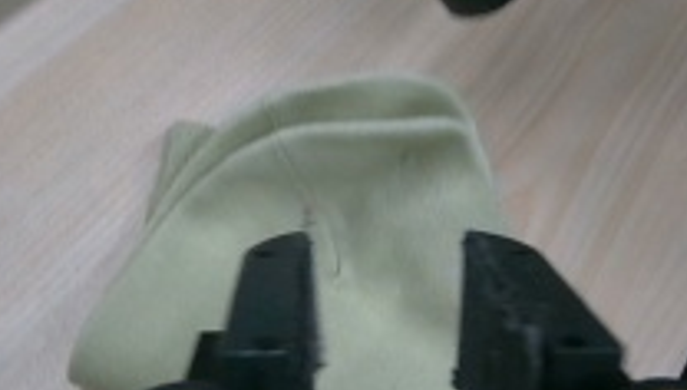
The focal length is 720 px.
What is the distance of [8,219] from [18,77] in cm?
4.3

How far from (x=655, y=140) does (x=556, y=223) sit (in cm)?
5.2

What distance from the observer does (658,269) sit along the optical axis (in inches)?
8.37

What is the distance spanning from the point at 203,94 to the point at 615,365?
158 mm

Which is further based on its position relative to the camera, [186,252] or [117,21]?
[117,21]

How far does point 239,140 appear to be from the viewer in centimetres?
18.5

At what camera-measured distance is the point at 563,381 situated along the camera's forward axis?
0.069 m

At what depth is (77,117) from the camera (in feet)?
0.638

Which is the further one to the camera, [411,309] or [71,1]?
[71,1]

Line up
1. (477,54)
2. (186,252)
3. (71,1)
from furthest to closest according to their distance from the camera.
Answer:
(477,54) → (71,1) → (186,252)

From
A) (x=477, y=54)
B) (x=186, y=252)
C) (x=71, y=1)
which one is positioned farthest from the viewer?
(x=477, y=54)

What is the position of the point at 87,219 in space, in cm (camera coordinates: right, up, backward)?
(-6.5, -0.6, -18.2)

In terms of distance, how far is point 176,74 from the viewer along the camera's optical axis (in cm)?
20.8

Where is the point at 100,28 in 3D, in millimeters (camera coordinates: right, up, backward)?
(-70, 48, -210)

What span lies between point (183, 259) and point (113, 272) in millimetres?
20

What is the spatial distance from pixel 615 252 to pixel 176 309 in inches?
5.05

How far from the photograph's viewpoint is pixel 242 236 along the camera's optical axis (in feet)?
0.586

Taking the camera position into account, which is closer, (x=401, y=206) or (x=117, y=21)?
(x=401, y=206)

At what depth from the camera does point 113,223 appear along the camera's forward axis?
0.599 ft

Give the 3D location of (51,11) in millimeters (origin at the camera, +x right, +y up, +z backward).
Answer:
(-85, 53, -209)

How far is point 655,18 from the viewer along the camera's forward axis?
0.263m

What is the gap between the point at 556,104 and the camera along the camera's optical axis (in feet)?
0.765

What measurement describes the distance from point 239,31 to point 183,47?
0.018 metres
